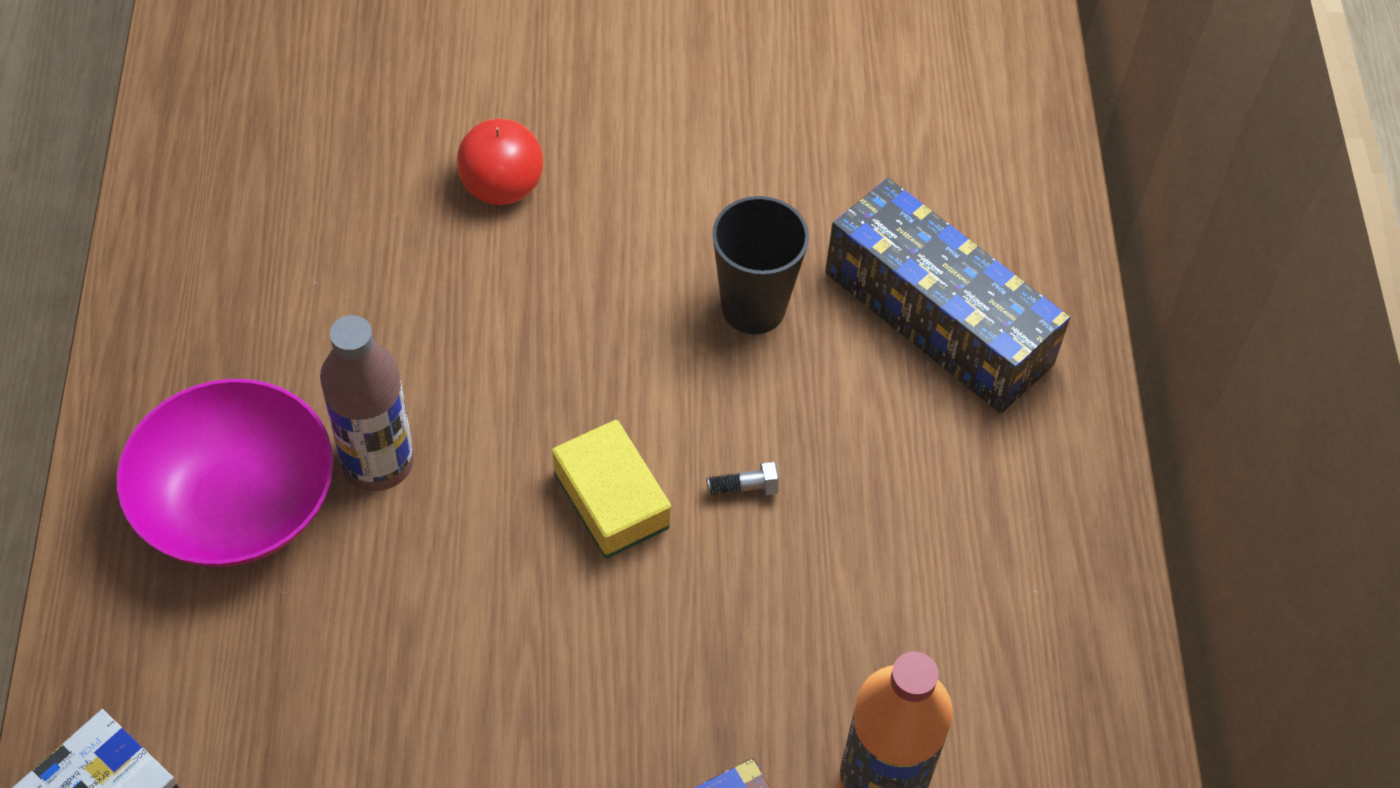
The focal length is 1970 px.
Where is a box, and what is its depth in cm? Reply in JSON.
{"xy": [945, 294], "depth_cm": 159.7}
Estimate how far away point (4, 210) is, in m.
2.485
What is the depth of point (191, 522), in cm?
154.1
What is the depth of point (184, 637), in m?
1.494
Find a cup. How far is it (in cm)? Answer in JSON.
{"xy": [758, 247], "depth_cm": 164.8}
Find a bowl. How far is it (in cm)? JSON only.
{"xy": [225, 472], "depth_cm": 156.6}
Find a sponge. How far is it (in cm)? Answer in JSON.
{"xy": [611, 488], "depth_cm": 153.1}
